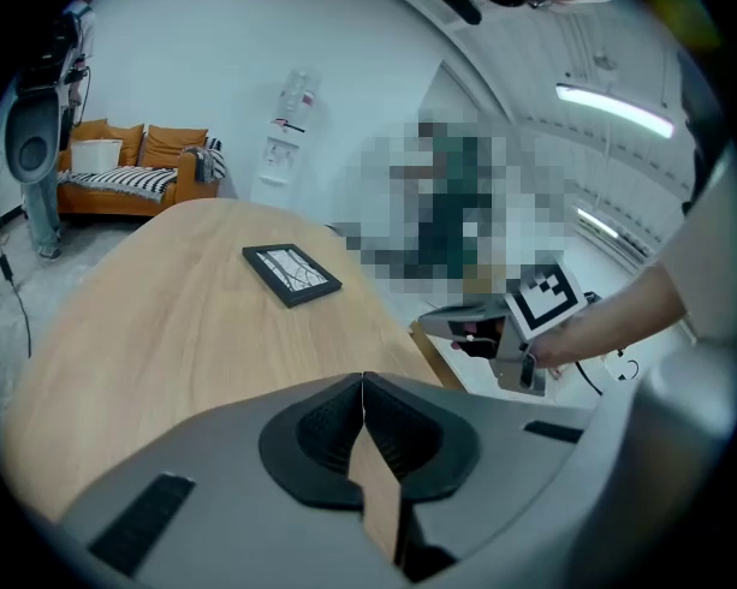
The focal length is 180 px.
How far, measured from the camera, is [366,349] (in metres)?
0.241

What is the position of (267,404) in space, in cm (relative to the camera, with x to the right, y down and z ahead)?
(-4.4, 5.0, 6.7)

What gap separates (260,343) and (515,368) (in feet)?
0.912

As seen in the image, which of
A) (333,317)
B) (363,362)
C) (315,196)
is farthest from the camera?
(315,196)

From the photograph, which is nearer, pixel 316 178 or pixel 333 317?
pixel 333 317

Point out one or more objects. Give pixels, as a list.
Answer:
- orange sofa [125,155]

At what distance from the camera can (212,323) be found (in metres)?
0.161

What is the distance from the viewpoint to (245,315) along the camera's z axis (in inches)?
7.60

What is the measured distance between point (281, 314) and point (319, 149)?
5.723 feet

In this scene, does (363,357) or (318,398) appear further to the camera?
(363,357)

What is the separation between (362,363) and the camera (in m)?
0.219

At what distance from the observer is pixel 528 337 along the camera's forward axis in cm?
13.3

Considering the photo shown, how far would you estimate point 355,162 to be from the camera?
1.530 m

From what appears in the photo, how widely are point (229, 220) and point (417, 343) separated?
533 mm

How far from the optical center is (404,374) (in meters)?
0.232

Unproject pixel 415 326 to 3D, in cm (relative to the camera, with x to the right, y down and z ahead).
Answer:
(10.8, 7.4, 40.8)

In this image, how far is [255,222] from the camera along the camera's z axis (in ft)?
1.295

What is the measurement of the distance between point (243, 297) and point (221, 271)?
0.069m
